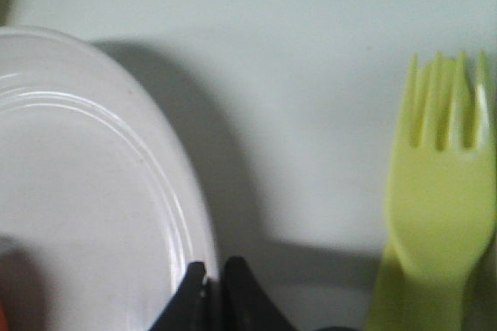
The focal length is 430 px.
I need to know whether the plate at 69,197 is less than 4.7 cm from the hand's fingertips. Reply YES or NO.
NO

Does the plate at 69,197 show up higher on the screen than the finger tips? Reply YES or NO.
YES

